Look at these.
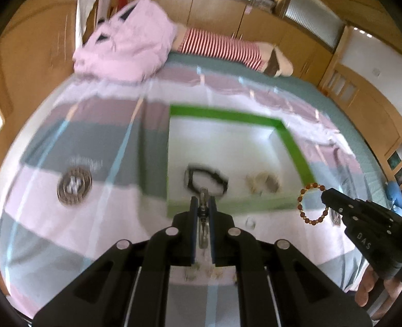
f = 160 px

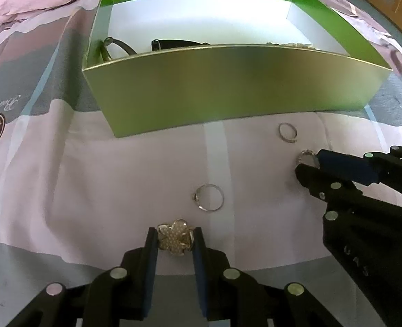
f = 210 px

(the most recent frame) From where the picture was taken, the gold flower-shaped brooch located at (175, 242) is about 4.6 in away.
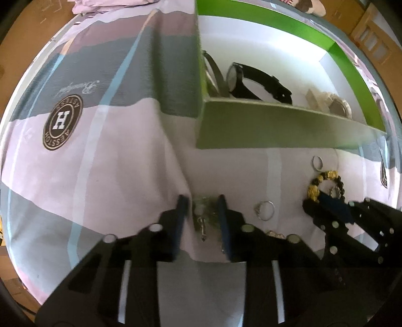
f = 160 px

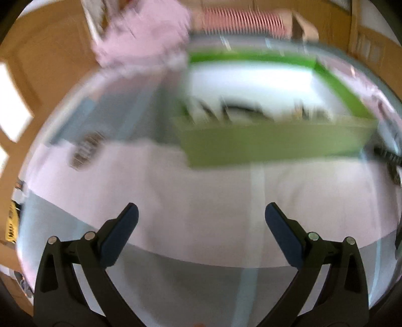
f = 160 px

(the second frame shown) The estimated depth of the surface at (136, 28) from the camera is 9.1 in.
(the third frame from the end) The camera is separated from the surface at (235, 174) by 5.9 in.
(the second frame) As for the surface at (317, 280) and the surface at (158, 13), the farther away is the surface at (158, 13).
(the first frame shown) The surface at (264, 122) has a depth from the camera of 14.1 in.
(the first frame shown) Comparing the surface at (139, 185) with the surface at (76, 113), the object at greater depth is the surface at (76, 113).
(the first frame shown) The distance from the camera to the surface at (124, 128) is 12.9 in.
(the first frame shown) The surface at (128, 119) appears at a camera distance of 13.6 in.
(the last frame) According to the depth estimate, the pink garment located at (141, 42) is 15.0 in from the camera.
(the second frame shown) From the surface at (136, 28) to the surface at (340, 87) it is 9.7 in.
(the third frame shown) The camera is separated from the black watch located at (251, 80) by 6.5 in.
